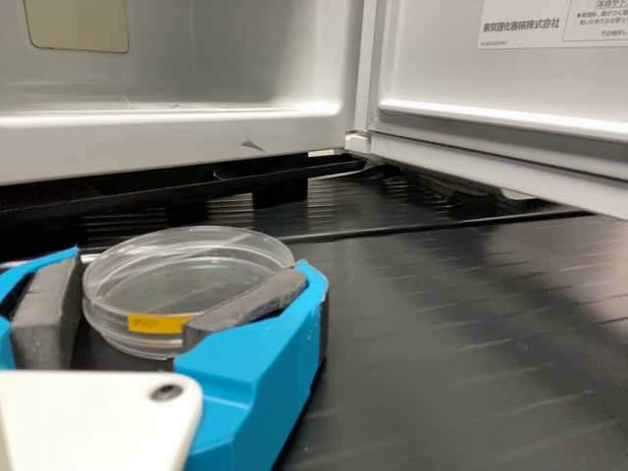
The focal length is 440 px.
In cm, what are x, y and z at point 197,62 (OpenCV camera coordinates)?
(-14.5, -21.7, 56.8)

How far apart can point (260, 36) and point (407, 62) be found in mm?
198

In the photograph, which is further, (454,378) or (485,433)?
(454,378)

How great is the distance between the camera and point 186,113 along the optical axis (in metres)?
0.310

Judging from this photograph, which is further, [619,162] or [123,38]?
[123,38]

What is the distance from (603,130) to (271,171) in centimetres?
23.1

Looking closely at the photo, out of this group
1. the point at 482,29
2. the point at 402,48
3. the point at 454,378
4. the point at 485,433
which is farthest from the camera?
the point at 402,48

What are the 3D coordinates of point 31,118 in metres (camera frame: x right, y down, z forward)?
(-0.153, -0.062, 0.243)

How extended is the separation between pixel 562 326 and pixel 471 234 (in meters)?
0.120

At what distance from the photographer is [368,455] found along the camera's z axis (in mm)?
129

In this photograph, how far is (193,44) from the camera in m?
0.562

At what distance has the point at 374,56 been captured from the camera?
36.9 centimetres

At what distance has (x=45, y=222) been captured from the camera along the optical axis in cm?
26.7

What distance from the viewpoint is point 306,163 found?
396mm

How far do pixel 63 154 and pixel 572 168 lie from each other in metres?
0.286

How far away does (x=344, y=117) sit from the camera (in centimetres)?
41.0

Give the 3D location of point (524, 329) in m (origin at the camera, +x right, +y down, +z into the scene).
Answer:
(0.094, 0.043, 0.196)

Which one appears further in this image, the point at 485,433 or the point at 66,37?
the point at 66,37

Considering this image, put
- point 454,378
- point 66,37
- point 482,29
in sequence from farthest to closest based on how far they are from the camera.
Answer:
point 66,37, point 482,29, point 454,378

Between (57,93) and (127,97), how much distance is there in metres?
0.075

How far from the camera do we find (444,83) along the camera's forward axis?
1.029ft

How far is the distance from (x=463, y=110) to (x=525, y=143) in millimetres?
50

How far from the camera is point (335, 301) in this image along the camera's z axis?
21.5 cm
